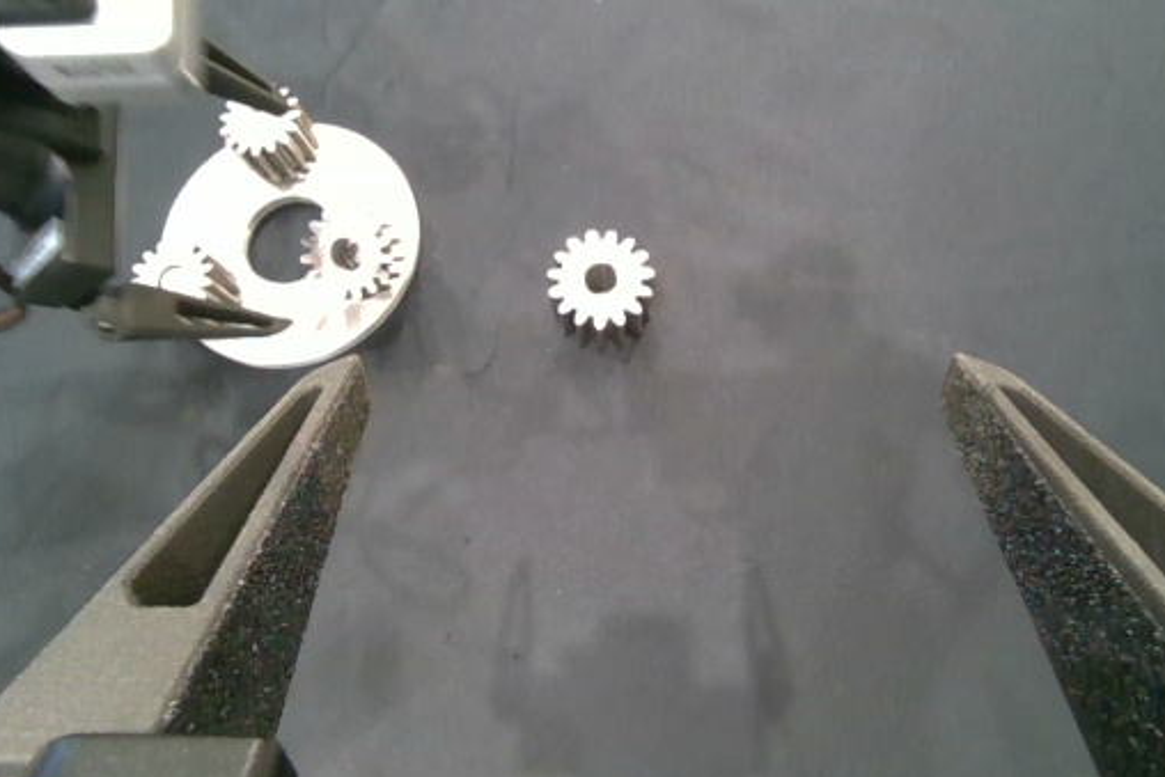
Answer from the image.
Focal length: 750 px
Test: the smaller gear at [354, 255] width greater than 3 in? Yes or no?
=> No
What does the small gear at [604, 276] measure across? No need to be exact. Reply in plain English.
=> Close to 2 in.
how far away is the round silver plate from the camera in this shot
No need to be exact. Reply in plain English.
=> About 15 in.
